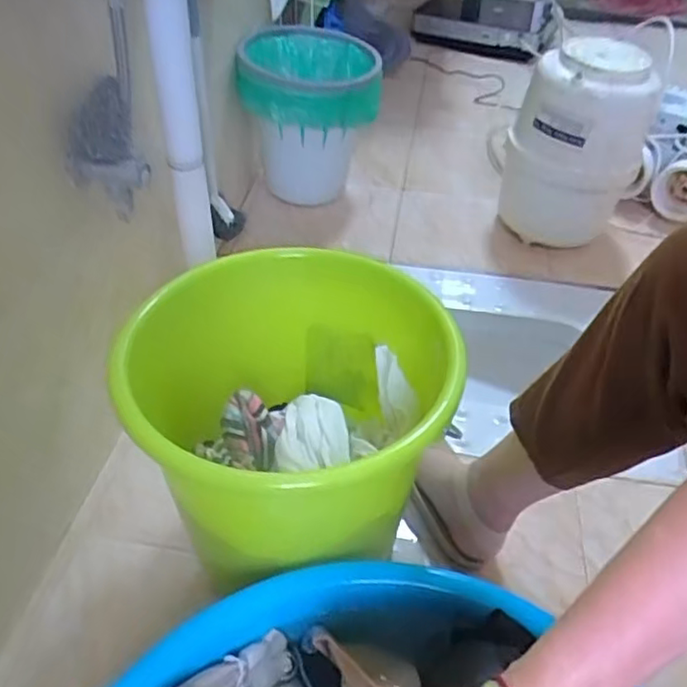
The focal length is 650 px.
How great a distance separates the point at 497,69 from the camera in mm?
1906

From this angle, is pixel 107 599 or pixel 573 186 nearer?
pixel 107 599

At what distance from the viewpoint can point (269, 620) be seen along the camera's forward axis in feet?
1.862

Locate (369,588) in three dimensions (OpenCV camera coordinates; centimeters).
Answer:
(2.3, 21.6, 57.4)

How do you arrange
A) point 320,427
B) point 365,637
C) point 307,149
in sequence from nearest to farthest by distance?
1. point 365,637
2. point 320,427
3. point 307,149

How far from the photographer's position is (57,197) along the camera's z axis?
2.203ft

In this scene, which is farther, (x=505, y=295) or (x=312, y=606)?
(x=505, y=295)

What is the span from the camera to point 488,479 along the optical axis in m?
0.714

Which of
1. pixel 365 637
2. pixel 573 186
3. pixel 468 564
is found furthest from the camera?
pixel 573 186

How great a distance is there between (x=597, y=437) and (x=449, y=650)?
0.739ft

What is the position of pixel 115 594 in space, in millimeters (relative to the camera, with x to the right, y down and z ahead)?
(-253, 279, 721)

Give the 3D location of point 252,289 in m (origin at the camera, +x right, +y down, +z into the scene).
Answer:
(-0.100, -0.060, 0.719)

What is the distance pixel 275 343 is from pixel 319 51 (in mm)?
736

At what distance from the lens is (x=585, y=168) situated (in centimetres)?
107.3

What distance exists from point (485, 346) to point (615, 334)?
635 millimetres

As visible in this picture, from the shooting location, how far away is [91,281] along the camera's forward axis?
0.726m

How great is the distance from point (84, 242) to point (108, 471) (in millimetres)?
307

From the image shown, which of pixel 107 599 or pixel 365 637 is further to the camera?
pixel 107 599

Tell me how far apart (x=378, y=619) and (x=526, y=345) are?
2.256ft

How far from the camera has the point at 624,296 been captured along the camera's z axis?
1.646ft

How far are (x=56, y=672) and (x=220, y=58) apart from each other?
0.923m

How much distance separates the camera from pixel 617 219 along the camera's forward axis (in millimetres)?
1311

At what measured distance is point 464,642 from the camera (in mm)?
548
